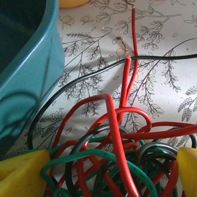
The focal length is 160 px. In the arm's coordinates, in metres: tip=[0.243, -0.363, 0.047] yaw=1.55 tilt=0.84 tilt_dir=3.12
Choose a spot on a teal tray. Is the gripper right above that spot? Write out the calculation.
Teal tray: pixel (14, 69)
Going straight down, the gripper lands at: (112, 157)
Offset right in the picture ≈ -0.044 m
Offset up in the picture ≈ 0.036 m
Picture right, in the arm's axes = (cos(yaw), sin(yaw)) = (cos(1.55), sin(1.55)) = (0.021, 1.000)
Picture up, in the arm's axes = (-sin(yaw), cos(yaw)) = (-1.000, 0.021)
Move = offset right × picture right + offset up × picture up = -0.044 × (0.021, 1.000) + 0.036 × (-1.000, 0.021) = (-0.037, -0.043) m
Goal = tip + move = (0.243, -0.363) + (-0.037, -0.043) = (0.206, -0.406) m
Length of the move = √((-0.037)² + (-0.043)²) = 0.057 m
Lined up (within 0.02 m)? 0.057 ≥ 0.02, so no
